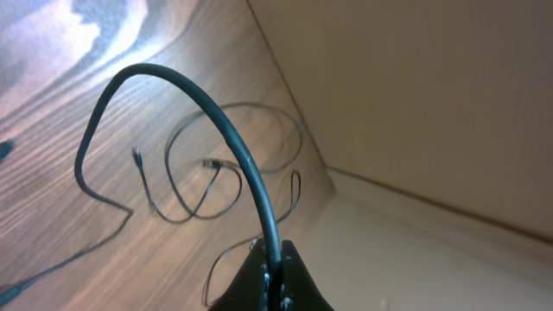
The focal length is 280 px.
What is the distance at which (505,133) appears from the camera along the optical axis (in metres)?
0.340

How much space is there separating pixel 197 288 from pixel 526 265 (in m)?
0.588

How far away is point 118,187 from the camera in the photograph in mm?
389

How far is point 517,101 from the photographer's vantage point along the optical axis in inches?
12.08

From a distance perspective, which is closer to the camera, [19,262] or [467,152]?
[19,262]

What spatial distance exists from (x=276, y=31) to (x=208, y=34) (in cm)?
11.3

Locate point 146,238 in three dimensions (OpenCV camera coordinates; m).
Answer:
(-0.204, 0.128, 0.435)

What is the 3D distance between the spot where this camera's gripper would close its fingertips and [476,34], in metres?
0.323

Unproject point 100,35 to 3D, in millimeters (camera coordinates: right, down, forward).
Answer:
(-211, -144, 332)

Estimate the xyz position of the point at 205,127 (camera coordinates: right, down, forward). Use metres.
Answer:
(-0.118, -0.047, 0.460)

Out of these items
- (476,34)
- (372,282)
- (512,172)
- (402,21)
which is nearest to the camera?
(476,34)

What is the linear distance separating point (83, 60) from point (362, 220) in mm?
649

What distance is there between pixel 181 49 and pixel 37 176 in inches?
9.48

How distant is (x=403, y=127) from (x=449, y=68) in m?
0.126

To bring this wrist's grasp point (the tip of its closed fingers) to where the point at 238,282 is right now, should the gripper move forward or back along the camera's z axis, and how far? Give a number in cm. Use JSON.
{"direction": "back", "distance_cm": 3.1}

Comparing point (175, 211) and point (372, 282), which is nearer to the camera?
point (175, 211)

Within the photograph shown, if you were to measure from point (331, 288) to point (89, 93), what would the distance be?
593 mm

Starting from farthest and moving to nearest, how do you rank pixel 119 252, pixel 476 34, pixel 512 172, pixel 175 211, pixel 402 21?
pixel 175 211, pixel 119 252, pixel 512 172, pixel 402 21, pixel 476 34

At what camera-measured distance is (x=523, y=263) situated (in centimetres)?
48.1

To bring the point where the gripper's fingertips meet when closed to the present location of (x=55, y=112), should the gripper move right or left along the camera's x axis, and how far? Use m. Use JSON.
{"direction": "left", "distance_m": 0.255}

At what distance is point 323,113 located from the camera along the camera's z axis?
550mm

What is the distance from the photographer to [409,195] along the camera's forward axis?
0.562 m

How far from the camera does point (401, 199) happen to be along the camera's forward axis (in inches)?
23.42

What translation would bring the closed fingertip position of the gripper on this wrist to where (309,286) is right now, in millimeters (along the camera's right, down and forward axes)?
(8, -4, -32)

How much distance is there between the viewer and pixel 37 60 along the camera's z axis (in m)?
0.301

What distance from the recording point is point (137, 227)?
16.63 inches

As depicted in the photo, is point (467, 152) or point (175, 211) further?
point (175, 211)
